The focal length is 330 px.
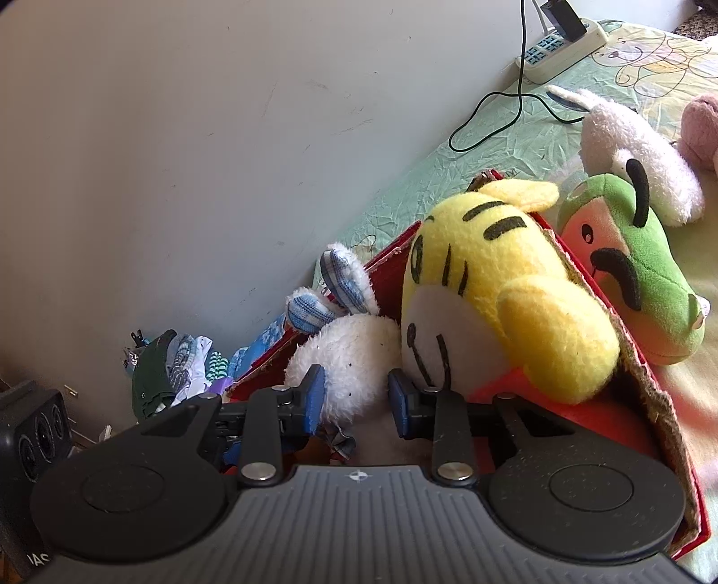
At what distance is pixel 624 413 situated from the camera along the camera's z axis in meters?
0.071

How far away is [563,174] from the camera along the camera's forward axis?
27.9 cm

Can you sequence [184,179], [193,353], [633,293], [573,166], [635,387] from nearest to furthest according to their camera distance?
[635,387], [633,293], [573,166], [184,179], [193,353]

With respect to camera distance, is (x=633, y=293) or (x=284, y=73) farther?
(x=284, y=73)

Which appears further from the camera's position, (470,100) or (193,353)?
(193,353)

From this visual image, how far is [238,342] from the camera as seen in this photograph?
0.862 metres

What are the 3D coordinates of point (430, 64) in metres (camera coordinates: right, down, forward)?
(0.114, -0.366, 0.443)

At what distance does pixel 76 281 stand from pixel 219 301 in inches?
19.05

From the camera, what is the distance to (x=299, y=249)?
67.7cm

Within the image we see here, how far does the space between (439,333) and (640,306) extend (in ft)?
0.358

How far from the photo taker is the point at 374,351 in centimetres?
14.9

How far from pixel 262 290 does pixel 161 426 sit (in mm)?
705

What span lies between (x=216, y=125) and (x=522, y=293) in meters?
0.589

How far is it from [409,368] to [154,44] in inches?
25.23

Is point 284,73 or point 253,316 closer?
point 284,73

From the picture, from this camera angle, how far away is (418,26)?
0.400 meters

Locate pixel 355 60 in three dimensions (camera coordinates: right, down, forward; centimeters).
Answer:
(-0.8, -36.6, 44.1)

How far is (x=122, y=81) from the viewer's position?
408mm

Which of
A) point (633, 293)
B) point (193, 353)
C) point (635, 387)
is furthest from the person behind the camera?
point (193, 353)

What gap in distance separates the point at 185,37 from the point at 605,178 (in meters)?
0.611

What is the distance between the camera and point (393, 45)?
42.3cm

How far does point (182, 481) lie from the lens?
4.9 cm

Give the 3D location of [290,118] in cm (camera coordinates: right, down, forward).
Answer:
(-11.8, -29.2, 50.4)
